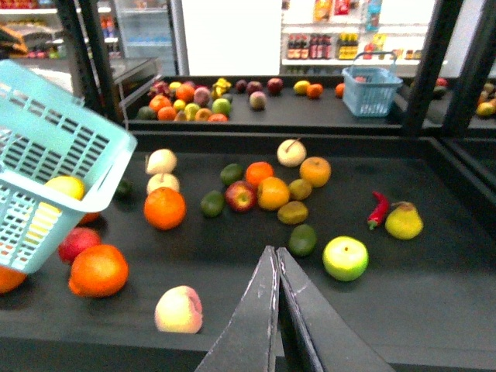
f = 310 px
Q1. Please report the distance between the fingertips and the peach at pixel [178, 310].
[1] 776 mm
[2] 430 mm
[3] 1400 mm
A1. [2]

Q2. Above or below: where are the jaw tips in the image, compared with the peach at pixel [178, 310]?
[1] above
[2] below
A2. [1]

